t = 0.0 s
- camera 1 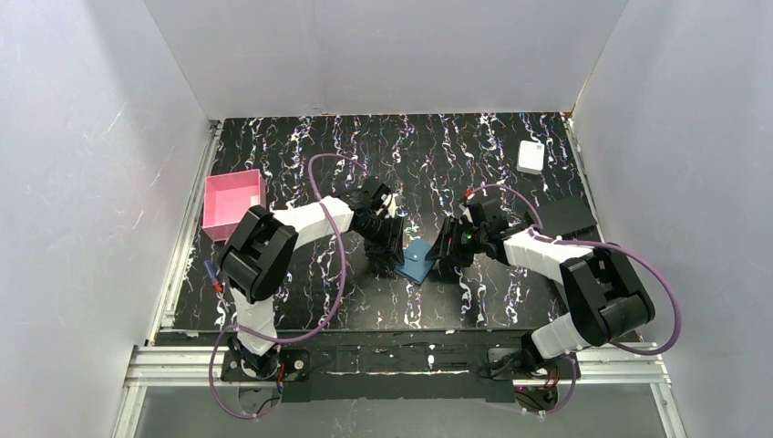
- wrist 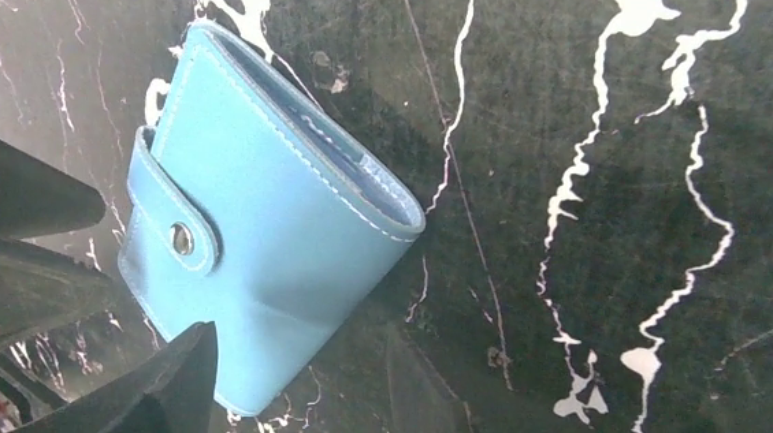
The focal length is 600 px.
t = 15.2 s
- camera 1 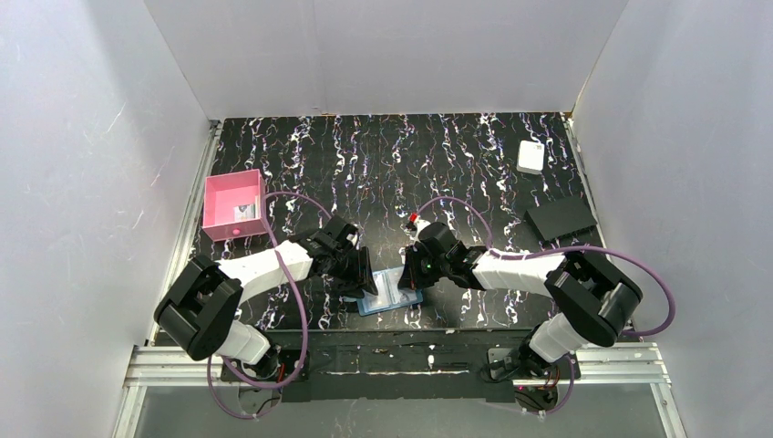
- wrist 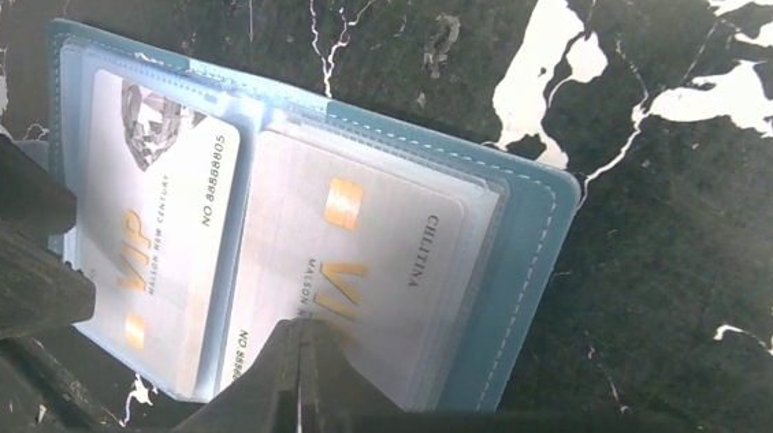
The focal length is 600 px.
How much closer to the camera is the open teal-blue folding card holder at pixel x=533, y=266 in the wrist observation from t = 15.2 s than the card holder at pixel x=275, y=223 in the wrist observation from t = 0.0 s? 2.1 centimeters
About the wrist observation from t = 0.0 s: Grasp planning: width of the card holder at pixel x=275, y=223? 8.3 centimeters
